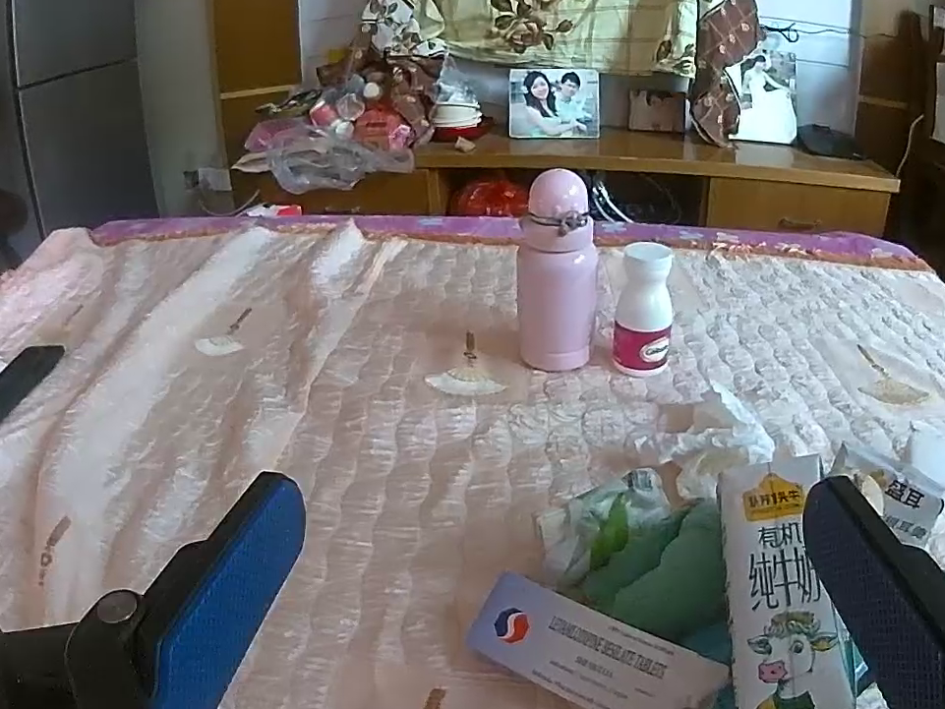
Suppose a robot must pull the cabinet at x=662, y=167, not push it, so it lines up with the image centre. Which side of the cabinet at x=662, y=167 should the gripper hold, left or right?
left
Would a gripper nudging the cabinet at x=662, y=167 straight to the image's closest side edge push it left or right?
right
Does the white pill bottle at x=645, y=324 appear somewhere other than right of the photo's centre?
no
